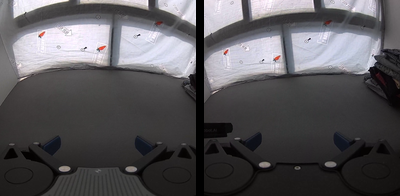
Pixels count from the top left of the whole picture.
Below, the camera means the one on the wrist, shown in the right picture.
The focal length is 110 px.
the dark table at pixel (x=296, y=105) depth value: 56 centimeters
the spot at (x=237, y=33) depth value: 63 centimeters
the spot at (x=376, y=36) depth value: 66 centimeters
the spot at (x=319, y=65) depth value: 85 centimeters
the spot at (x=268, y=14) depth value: 59 centimeters
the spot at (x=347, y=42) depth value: 72 centimeters
